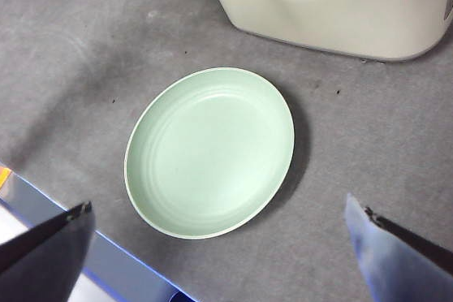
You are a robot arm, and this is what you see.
the toaster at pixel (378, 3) above/below tool axis (wrist cam):
6.8 cm up
the mint-green plate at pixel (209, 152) side relative to gripper (left/right):
left
lateral correction for the toaster:
right
